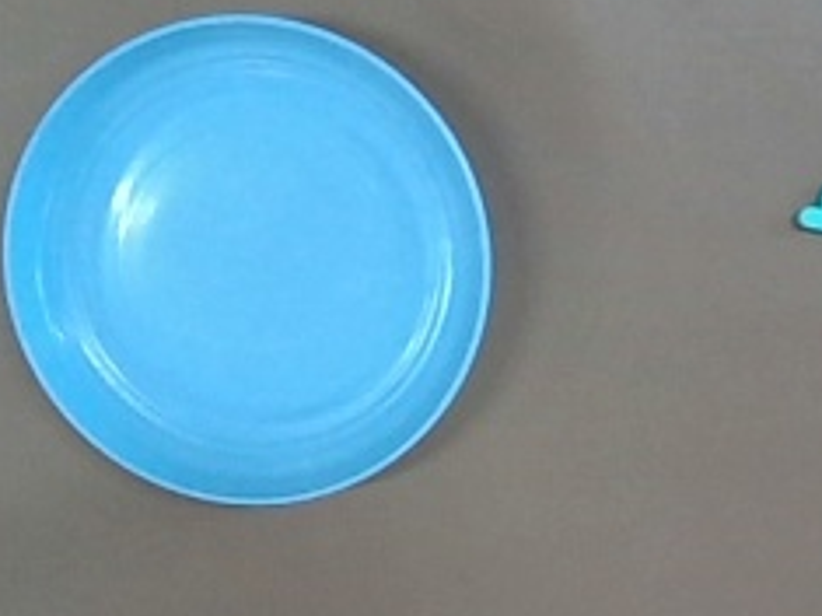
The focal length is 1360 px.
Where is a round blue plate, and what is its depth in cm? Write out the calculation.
Location: (253, 260)
Edges: (248, 15), (248, 502)
Span in pixels = 502 - 15 = 487 px
Physical span ≈ 19.8 cm
Distance = focal length × physical span / span in pixels = 1360 × 19.8 / 487 = 55.3 cm
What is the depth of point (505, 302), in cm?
57.5
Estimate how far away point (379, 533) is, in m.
0.593
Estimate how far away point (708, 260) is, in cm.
57.2
